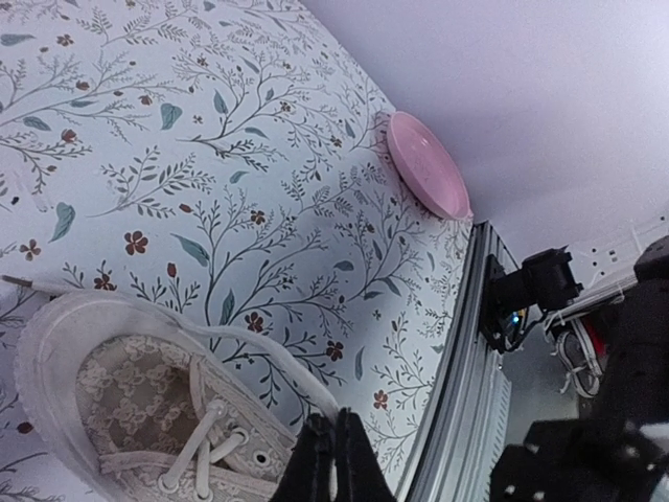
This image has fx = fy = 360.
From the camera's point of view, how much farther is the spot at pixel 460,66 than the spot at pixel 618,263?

The spot at pixel 460,66 is 0.192 m farther back.

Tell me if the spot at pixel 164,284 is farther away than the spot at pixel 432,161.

No

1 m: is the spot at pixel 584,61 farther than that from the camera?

No

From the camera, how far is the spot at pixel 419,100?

The camera is 0.625 m from the spot at pixel 419,100.

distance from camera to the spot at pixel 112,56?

That's 0.239 m.

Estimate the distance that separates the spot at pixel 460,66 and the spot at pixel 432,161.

0.191 m or so.

